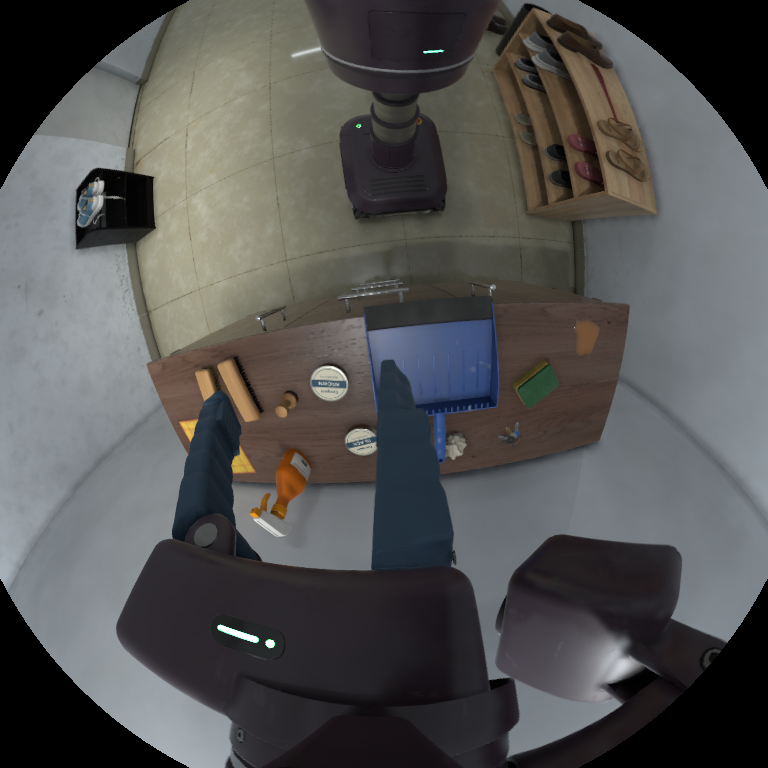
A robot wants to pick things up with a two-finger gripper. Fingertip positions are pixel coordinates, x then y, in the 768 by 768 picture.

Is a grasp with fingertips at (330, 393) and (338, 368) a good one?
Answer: No

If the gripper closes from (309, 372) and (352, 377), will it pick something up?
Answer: Yes

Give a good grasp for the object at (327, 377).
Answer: [[311, 370], [351, 389]]

